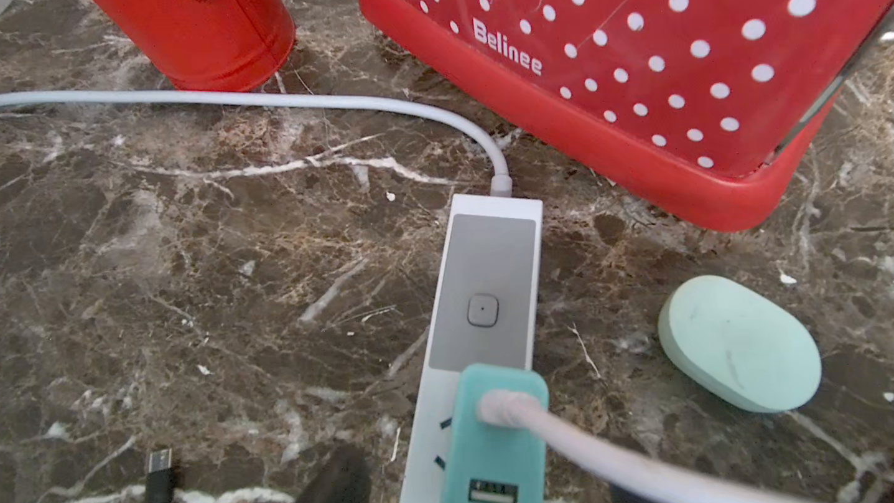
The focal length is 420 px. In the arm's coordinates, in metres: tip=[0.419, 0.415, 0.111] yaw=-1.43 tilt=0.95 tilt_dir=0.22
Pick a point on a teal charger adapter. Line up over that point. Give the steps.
Teal charger adapter: at (492, 496)
Spot straight below the gripper: (498, 463)
Offset right in the picture ≈ -0.001 m
Offset up in the picture ≈ -0.008 m
Picture right, in the arm's axes = (cos(yaw), sin(yaw)) = (cos(-1.43), sin(-1.43)) = (0.140, -0.990)
Picture up, in the arm's axes = (-sin(yaw), cos(yaw)) = (0.990, 0.140)
Move = offset right · picture right + offset up · picture up = -0.001 · (0.140, -0.990) + (-0.008) · (0.990, 0.140) = (-0.008, 0.000) m
Goal = tip + move = (0.419, 0.415) + (-0.008, 0.000) = (0.411, 0.415) m
Distance to move = √((-0.008)² + 0.000²) = 0.008 m
Lined up before moving (within 0.02 m)? 0.008 < 0.02, so yes
